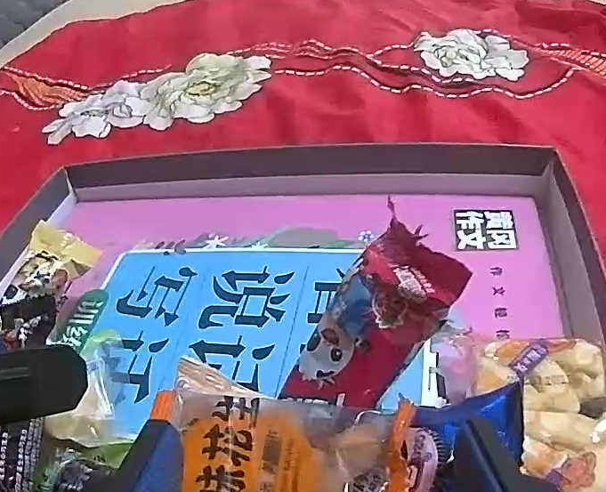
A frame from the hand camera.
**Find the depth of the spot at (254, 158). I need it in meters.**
0.307 meters.

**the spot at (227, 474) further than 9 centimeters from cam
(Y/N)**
Y.

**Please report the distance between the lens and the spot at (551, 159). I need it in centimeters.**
26.6 centimeters.

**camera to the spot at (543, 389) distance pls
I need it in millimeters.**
157 millimeters.

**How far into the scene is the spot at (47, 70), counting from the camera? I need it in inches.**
21.8 inches.

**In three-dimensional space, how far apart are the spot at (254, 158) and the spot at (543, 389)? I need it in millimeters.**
205 millimeters.

